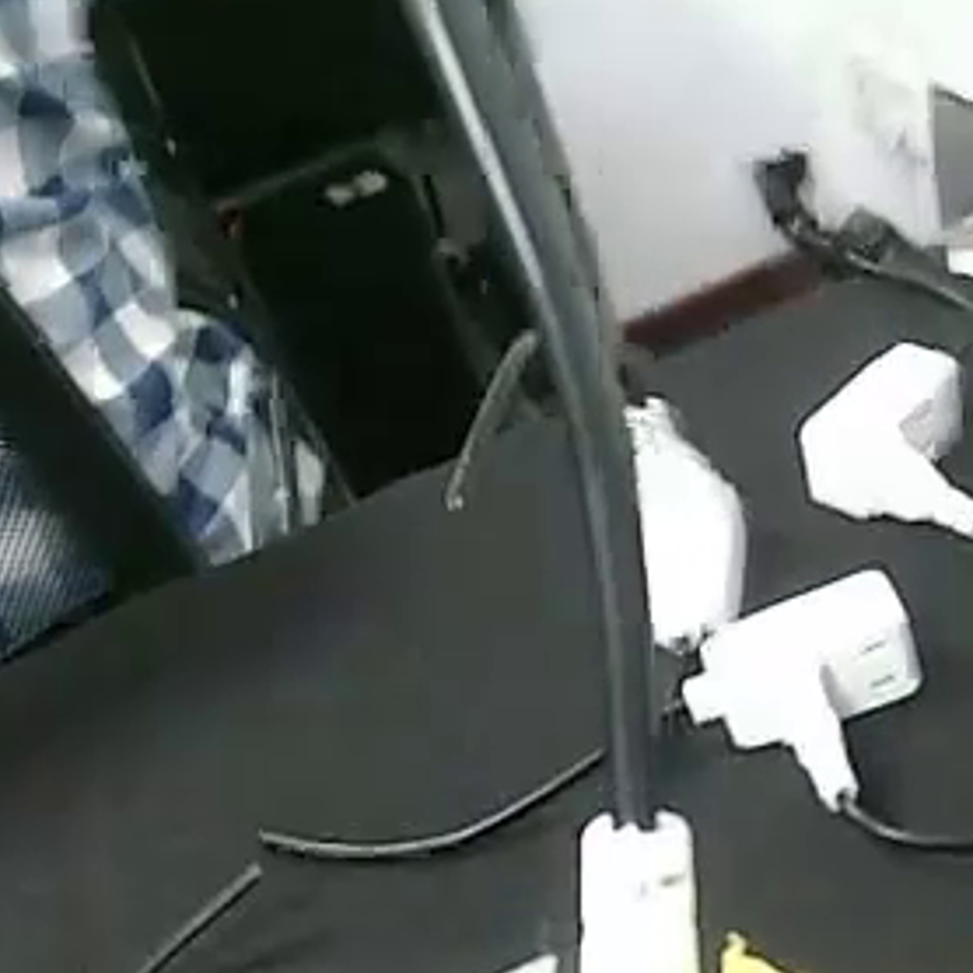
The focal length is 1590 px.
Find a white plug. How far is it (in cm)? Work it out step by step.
Pixel: (876, 439)
Opposite edges: (803, 465), (958, 437)
Apparent size = sqrt((958 - 803)^2 + (465 - 437)^2) = 158 px
True size ≈ 4.7 cm
Depth = focal length * true size / apparent size = 1590 * 4.7 / 158 = 47.3 cm
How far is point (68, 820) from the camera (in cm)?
45.6
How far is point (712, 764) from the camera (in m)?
0.41
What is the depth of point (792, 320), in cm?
53.7
